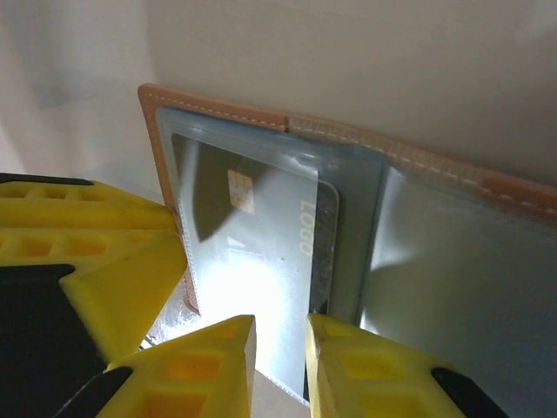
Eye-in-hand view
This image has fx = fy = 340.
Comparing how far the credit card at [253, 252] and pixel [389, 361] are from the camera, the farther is the credit card at [253, 252].
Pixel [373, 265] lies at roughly 82 mm from the camera.
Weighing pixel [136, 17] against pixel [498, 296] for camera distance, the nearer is pixel [498, 296].
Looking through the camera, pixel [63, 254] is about 91 mm away.
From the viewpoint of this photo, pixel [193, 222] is 119 mm away.
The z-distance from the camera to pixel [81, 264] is 87 mm.
